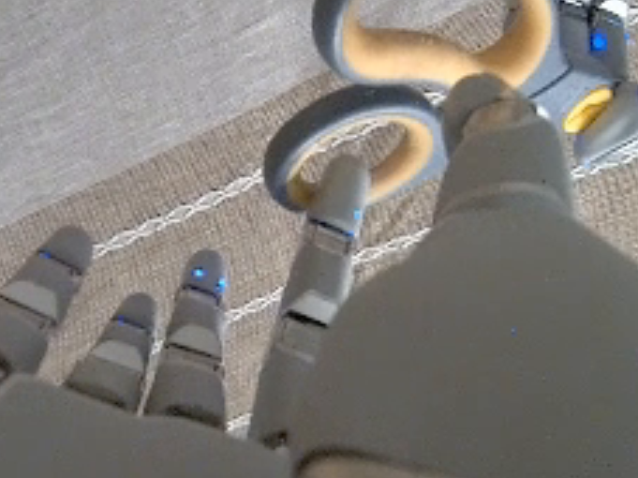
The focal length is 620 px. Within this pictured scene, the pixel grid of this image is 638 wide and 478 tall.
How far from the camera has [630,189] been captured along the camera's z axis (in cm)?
59.4

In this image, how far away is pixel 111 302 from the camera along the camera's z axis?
0.604 metres

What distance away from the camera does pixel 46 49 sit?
532 mm

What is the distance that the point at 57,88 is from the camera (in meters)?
0.542

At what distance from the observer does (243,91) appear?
0.556m

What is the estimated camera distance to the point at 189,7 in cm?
53.2

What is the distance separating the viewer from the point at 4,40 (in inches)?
20.78

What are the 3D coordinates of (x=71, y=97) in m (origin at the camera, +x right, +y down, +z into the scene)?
(-0.219, -0.115, 0.545)

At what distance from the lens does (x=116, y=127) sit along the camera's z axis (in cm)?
55.6

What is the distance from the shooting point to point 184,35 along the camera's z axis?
53.9 cm
